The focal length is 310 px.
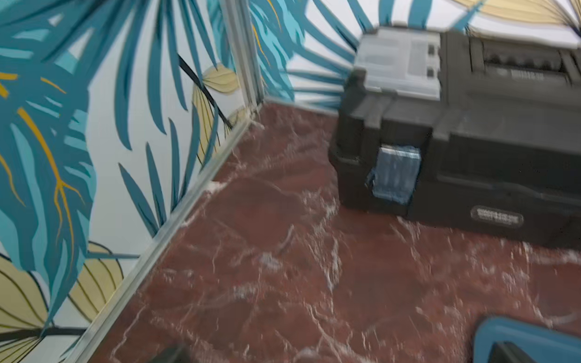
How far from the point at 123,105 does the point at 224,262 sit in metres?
0.22

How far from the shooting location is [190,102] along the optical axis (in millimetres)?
523

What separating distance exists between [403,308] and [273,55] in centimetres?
45.8

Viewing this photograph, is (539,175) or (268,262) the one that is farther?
(268,262)

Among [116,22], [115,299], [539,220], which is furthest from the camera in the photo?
[115,299]

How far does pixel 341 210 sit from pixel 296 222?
6.7cm

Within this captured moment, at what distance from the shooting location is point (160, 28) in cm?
43.6

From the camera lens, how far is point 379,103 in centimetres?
32.0

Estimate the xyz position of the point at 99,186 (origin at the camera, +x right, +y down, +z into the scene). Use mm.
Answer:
(-219, 5, 408)

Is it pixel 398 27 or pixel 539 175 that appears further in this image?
pixel 398 27

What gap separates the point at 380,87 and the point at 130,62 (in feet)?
0.98

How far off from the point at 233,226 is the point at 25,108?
239mm

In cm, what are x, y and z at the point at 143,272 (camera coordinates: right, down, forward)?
(-18.0, 10.7, 43.1)

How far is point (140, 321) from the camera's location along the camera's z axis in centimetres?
39.0

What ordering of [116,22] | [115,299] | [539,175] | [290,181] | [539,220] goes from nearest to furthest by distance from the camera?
[539,175] < [539,220] < [116,22] < [115,299] < [290,181]

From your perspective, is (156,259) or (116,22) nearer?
(116,22)

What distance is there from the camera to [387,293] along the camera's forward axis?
1.216ft

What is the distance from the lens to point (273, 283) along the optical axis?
39.8 cm

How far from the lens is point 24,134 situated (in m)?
0.33

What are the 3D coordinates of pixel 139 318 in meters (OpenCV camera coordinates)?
(-0.168, 0.147, 0.392)

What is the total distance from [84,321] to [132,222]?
122 mm

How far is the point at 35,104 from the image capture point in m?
0.33

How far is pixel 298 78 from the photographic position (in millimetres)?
602
